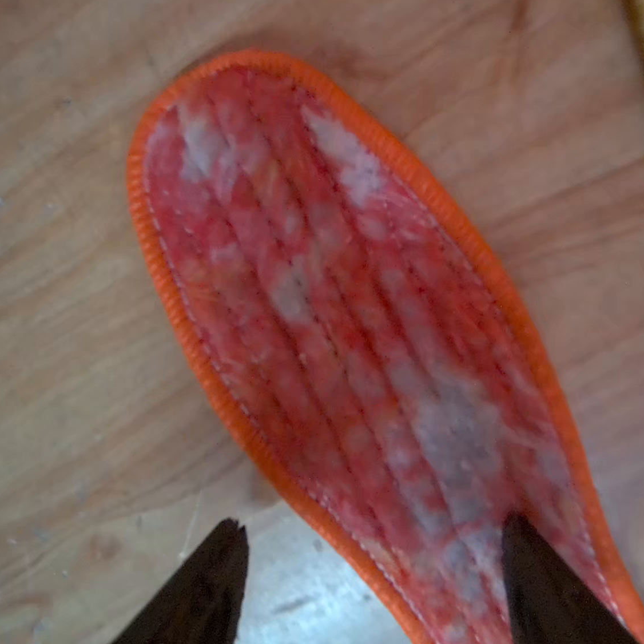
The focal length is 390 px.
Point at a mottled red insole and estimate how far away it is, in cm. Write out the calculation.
Location: (365, 355)
Edge pixels: (189, 87), (499, 552)
Apparent size = sqrt((499 - 189)^2 + (552 - 87)^2) = 559 px
Actual size ≈ 12.9 cm
Depth = focal length * actual size / apparent size = 390 * 12.9 / 559 = 9.0 cm
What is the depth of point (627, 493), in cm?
9.6
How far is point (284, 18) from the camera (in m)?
0.090
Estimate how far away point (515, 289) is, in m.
0.092
